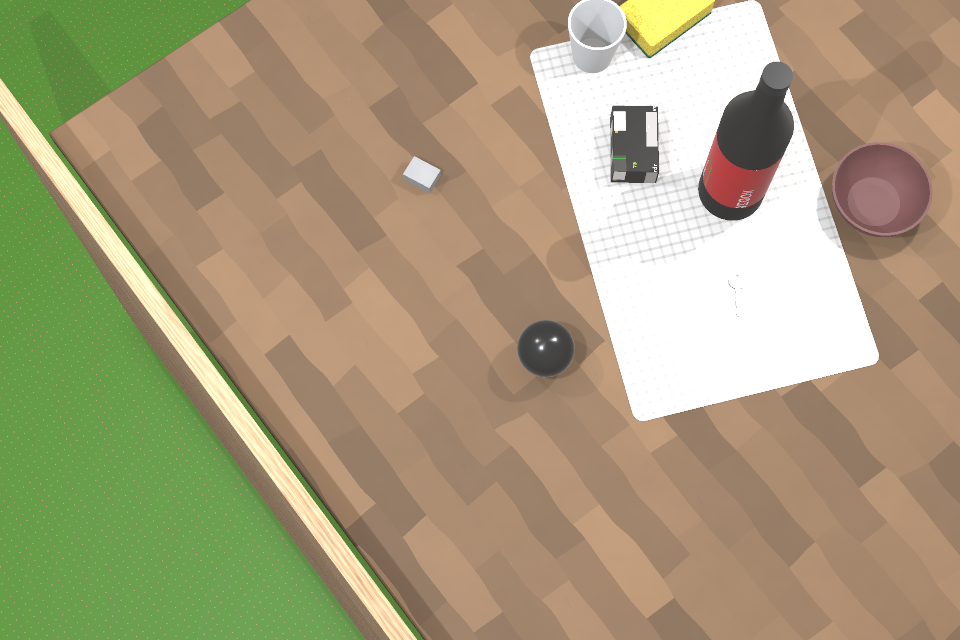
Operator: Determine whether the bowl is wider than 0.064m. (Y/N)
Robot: Y
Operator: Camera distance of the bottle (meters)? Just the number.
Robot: 1.71
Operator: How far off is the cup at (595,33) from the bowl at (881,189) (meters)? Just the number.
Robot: 0.38
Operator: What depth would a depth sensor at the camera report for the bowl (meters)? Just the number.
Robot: 1.91
